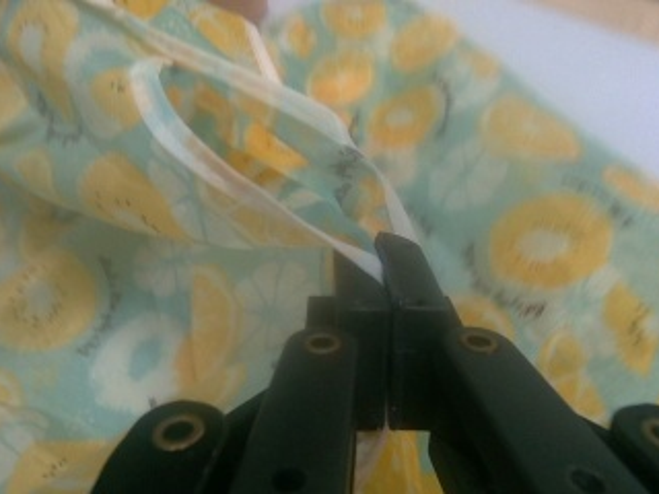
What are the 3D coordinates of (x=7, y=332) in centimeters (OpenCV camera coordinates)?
(-13.8, 3.7, 19.2)

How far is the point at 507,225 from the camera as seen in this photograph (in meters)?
0.194

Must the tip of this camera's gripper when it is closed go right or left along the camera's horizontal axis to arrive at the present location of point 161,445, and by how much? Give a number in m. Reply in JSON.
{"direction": "left", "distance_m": 0.030}

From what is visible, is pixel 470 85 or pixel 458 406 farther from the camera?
pixel 470 85

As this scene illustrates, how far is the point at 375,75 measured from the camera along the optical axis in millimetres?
288

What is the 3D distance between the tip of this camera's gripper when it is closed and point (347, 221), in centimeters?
3.1

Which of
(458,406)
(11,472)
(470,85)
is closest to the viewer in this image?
(458,406)

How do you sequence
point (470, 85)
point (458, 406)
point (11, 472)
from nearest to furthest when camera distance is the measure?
1. point (458, 406)
2. point (11, 472)
3. point (470, 85)

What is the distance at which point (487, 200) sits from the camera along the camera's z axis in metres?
0.205

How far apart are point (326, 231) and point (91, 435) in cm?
12.5

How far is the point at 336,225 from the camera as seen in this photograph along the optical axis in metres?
0.134

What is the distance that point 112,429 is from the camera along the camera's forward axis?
173mm

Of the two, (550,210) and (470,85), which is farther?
(470,85)

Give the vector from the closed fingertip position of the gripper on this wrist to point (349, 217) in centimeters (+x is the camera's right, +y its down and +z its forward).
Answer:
(-0.3, -1.6, 3.4)

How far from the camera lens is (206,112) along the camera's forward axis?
0.167 meters

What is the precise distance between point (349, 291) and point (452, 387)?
2.8 cm

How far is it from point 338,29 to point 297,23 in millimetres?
31

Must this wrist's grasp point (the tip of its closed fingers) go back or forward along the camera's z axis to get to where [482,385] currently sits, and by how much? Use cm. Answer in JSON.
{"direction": "back", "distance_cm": 5.1}

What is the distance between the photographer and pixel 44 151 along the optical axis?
17.6cm

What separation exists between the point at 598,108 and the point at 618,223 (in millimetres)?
119

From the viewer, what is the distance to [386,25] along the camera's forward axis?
300mm

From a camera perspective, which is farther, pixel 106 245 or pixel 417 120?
pixel 417 120

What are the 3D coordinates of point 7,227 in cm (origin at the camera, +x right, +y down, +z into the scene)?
(-14.4, -0.9, 20.0)

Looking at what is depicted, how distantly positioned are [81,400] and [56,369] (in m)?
0.019

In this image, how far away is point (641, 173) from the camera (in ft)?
0.635

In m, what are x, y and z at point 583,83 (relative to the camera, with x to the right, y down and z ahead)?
(0.158, -0.102, 0.274)

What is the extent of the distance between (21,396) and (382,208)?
16.1 centimetres
